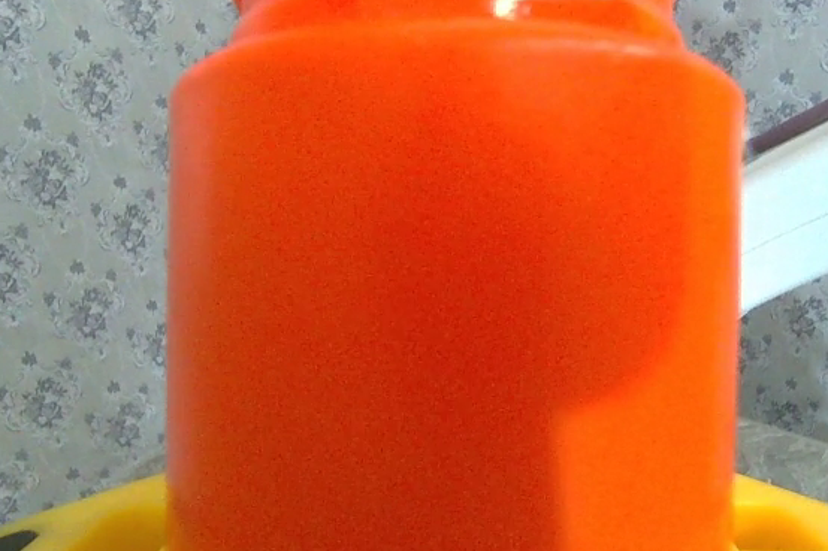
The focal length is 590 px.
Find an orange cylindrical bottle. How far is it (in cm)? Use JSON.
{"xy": [455, 150], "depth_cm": 4.5}
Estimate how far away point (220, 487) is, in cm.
5.0
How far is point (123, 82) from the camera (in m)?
0.537
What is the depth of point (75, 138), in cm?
51.1
